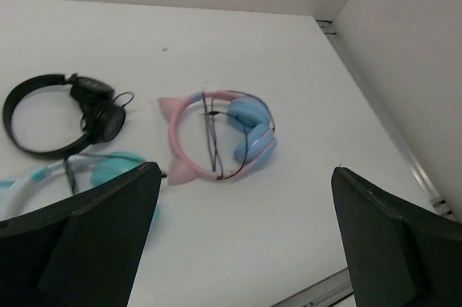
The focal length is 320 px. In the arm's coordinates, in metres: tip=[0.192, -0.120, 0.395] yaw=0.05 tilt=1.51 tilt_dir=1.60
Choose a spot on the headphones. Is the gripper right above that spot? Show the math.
Headphones: at (103, 116)
Where the gripper would land: (144, 294)
Error right in the picture ≈ -0.117 m
Error up in the picture ≈ 0.232 m
Picture right, in the arm's axes = (cos(yaw), sin(yaw)) = (cos(0.05), sin(0.05)) = (0.999, 0.050)
Picture up, in the arm's axes = (-sin(yaw), cos(yaw)) = (-0.050, 0.999)
Move = error right · picture right + error up · picture up = -0.117 · (0.999, 0.050) + 0.232 · (-0.050, 0.999) = (-0.128, 0.226) m
New position = tip + move = (0.192, -0.120) + (-0.128, 0.226) = (0.064, 0.106) m
Length of the move = √((-0.128)² + 0.226²) = 0.260 m
Lined up (within 0.02 m)? 0.260 ≥ 0.02, so no
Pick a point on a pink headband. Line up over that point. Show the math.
Pink headband: at (184, 170)
Where the gripper would land: (144, 294)
Error right in the picture ≈ 0.028 m
Error up in the picture ≈ 0.202 m
Picture right, in the arm's axes = (cos(yaw), sin(yaw)) = (cos(0.05), sin(0.05)) = (0.999, 0.050)
Picture up, in the arm's axes = (-sin(yaw), cos(yaw)) = (-0.050, 0.999)
Move = error right · picture right + error up · picture up = 0.028 · (0.999, 0.050) + 0.202 · (-0.050, 0.999) = (0.018, 0.203) m
New position = tip + move = (0.192, -0.120) + (0.018, 0.203) = (0.210, 0.083) m
Length of the move = √(0.018² + 0.203²) = 0.204 m
Lined up before moving (within 0.02 m)? 0.204 ≥ 0.02, so no
